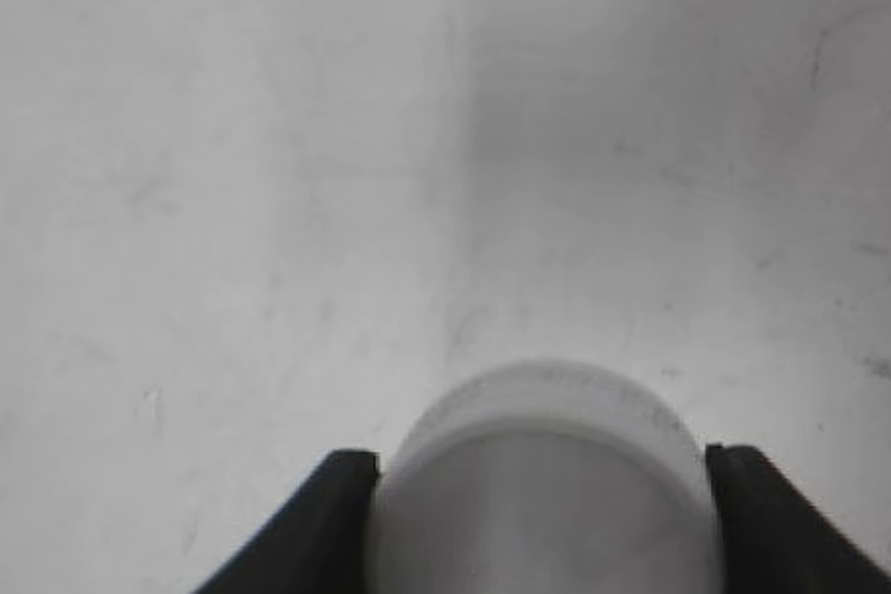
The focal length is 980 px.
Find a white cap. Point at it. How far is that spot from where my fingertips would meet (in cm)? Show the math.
Where the fingertips would meet: at (544, 521), depth ≈ 12.1 cm
White cap: at (544, 549), depth ≈ 10.6 cm
Forward = object depth - fingertip depth = 10.6 - 12.1 = -1.5 cm
Right of the fingertips ≈ 0.0 cm
Down from the fingertips ≈ 0.0 cm
Straight-line distance = √(forward² + right² + down²) = √((-1.5)² + 0.0² + 0.0²) = 1.5 cm
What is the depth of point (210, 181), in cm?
16.3
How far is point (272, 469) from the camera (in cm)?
17.5
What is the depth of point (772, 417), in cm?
16.0
